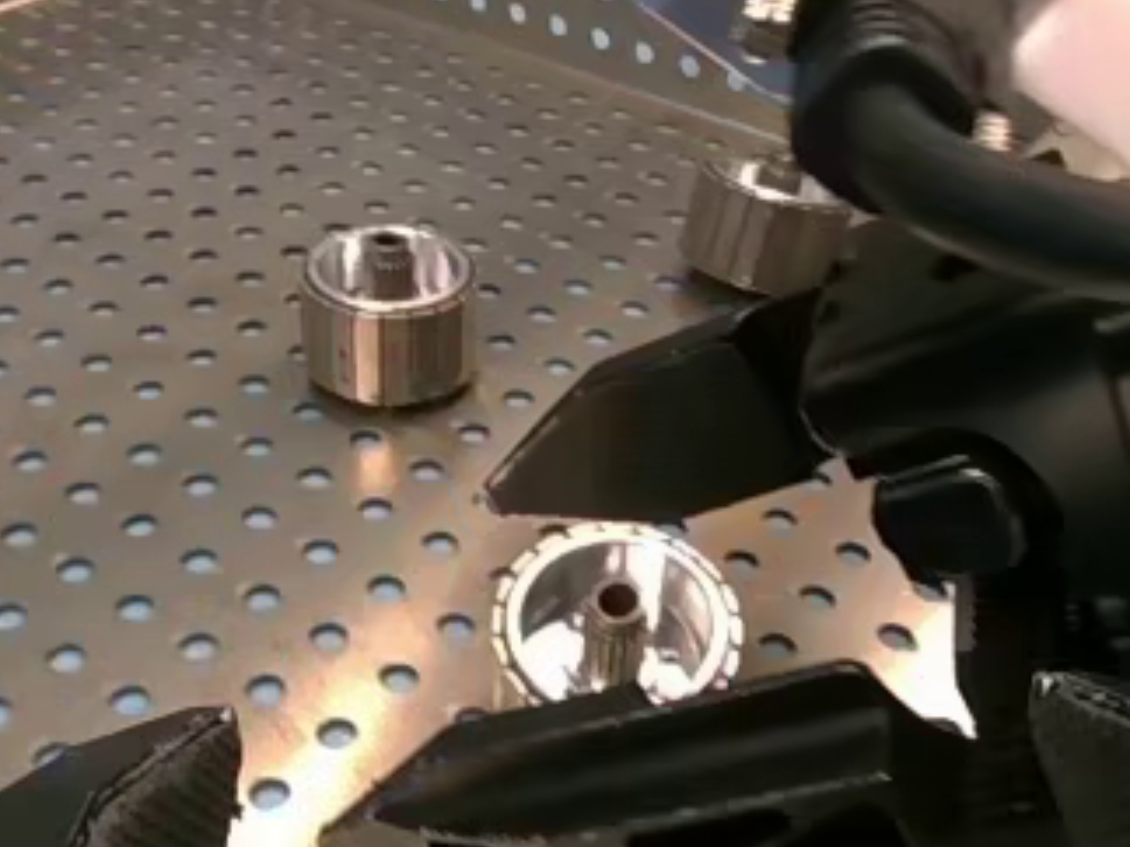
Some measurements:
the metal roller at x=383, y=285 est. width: 0.033 meters
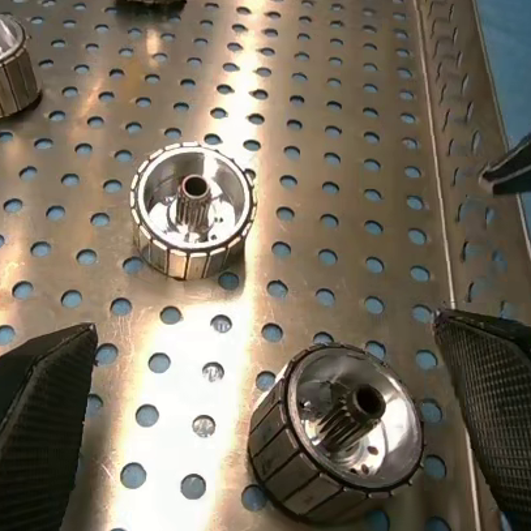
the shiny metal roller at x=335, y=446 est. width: 0.038 meters
